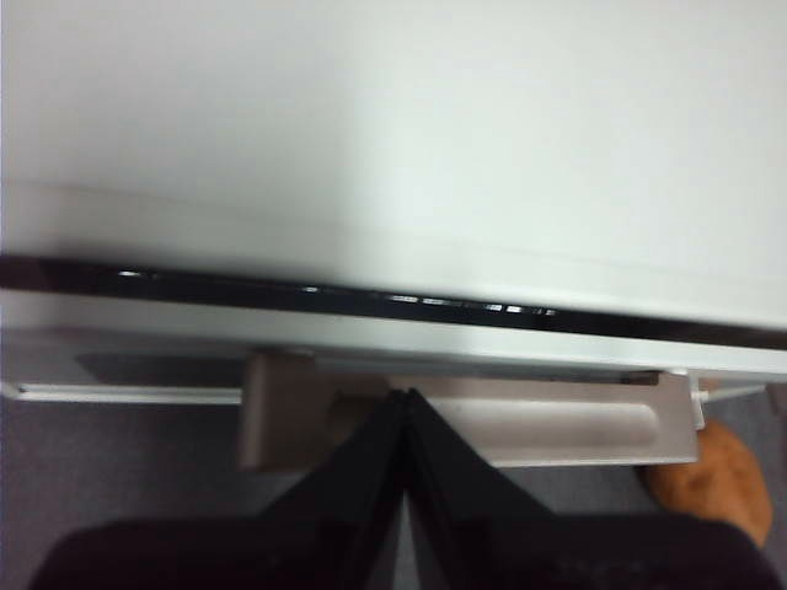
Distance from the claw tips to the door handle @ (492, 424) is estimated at 0.033 m.
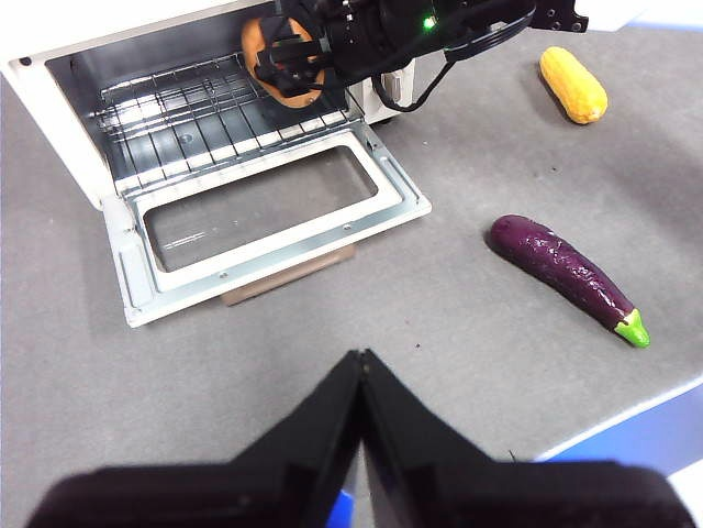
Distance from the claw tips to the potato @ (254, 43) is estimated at 0.415 m.
